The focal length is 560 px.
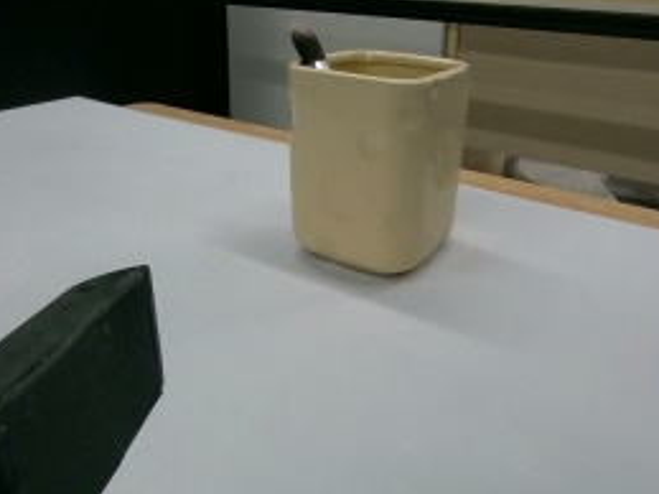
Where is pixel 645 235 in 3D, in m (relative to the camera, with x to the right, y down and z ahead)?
(0.213, -0.008, 0.358)

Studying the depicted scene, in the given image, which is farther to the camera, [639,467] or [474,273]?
[474,273]

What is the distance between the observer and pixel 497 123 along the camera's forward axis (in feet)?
4.84

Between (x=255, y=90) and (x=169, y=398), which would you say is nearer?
(x=169, y=398)

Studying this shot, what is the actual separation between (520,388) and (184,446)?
134 millimetres

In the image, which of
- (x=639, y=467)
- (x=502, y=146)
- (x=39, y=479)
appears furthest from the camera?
(x=502, y=146)

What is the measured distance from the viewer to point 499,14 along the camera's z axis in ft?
3.52

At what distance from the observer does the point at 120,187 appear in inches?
17.15

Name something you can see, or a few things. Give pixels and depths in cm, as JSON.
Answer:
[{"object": "handle", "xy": [306, 47], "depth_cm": 29.7}]

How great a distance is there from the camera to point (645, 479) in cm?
18.2

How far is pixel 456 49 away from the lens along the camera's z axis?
1.46 m

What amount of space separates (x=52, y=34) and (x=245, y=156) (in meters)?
0.92

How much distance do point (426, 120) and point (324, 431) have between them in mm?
150

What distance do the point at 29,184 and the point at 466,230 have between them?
0.33 metres

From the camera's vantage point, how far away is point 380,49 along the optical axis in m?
1.56

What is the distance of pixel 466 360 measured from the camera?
0.24 m

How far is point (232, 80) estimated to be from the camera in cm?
190.5

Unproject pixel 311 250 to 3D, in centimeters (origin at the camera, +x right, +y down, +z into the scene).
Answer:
(-1.0, 0.2, 32.4)
